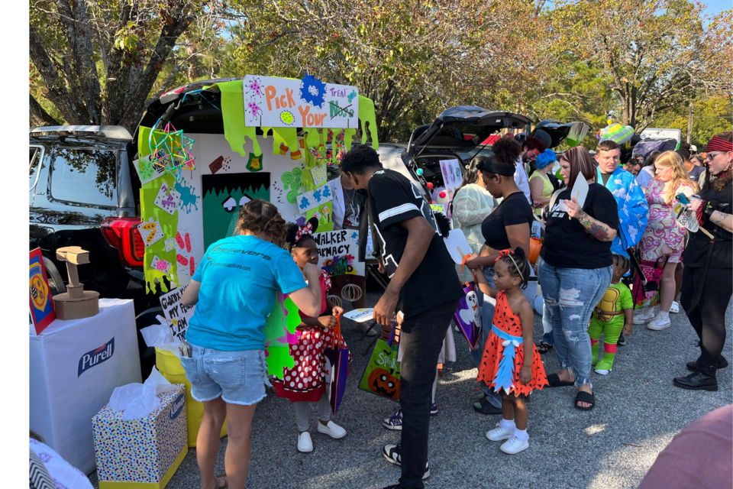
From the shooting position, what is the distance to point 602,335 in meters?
4.69

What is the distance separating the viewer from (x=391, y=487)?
2.69 metres

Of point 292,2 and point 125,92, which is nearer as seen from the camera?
point 125,92

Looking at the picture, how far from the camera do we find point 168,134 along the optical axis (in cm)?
332

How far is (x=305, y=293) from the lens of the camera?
2.40m

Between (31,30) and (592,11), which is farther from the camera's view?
(592,11)

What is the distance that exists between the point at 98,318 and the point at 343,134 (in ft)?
8.37

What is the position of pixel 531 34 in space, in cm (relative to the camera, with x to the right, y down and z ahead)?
(481, -613, 1413)

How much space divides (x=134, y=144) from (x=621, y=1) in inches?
811

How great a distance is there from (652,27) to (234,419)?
71.9ft

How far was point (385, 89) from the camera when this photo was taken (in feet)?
34.0

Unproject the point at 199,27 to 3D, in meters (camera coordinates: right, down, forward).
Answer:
(-2.36, -3.06, 6.85)

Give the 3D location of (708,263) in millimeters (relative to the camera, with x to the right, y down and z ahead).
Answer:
(2673, 146, 3787)

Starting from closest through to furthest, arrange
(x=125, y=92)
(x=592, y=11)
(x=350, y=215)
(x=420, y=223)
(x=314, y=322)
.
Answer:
1. (x=420, y=223)
2. (x=314, y=322)
3. (x=350, y=215)
4. (x=125, y=92)
5. (x=592, y=11)

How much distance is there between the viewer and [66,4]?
6023 mm

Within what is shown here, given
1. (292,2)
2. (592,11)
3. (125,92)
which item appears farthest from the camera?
(592,11)

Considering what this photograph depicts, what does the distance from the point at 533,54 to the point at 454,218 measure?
10.0 metres

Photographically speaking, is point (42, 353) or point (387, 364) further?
point (387, 364)

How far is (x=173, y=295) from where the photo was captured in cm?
352

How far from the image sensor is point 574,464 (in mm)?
3006

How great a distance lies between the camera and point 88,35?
6395 millimetres

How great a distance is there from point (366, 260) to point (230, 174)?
60.6 inches

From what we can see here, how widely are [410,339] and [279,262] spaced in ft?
2.68
